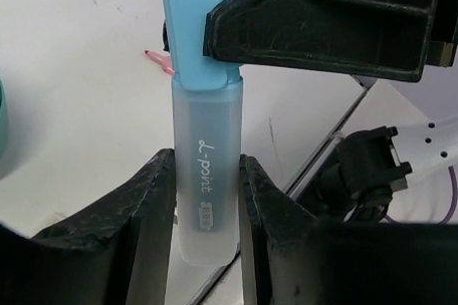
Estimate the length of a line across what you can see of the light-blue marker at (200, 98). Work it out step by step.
Physical span: about 2.2 cm
Edge pixels: (173, 101), (241, 96)
Span in pixels = sqrt((241 - 173)^2 + (101 - 96)^2) = 68 px
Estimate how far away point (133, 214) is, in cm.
8.7
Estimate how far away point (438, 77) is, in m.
0.684
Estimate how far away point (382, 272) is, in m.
0.032
